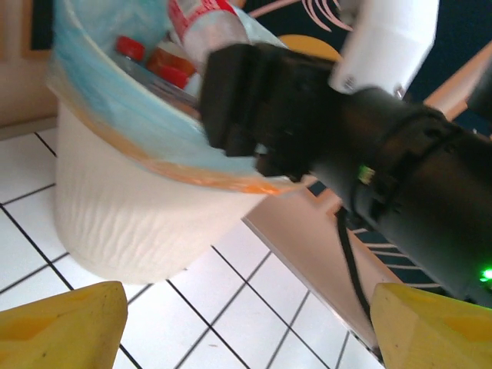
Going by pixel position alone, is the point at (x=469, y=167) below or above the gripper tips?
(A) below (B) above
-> B
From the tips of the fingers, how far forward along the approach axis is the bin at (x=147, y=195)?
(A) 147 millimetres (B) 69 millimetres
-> A
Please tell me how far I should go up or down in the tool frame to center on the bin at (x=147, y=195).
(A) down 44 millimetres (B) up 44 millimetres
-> A
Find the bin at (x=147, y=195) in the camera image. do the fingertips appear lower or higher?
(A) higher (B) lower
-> B
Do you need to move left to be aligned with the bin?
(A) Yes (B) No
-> A
